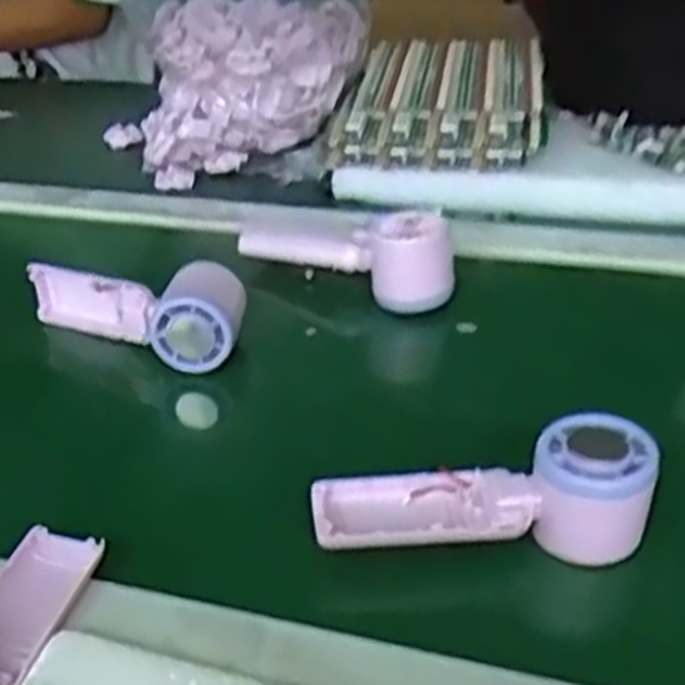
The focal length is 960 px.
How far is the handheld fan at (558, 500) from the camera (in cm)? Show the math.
Edge pixels: (310, 489), (656, 489)
Real size ≈ 17.6 cm
Size in the image = 656 - 310 = 346 px
Distance = focal length · real size / size in the image = 960 · 17.6 / 346 = 48.8 cm
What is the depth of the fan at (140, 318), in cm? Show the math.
Edge pixels: (36, 313), (245, 312)
Real size ≈ 14.6 cm
Size in the image = √((245 - 36)² + (313 - 312)²) = 209 px
Distance = focal length · real size / size in the image = 960 · 14.6 / 209 = 67.1 cm
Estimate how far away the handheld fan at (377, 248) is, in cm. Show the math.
Edge pixels: (238, 253), (450, 232)
Real size ≈ 15.6 cm
Size in the image = √((450 - 238)² + (253 - 232)²) = 213 px
Distance = focal length · real size / size in the image = 960 · 15.6 / 213 = 70.3 cm
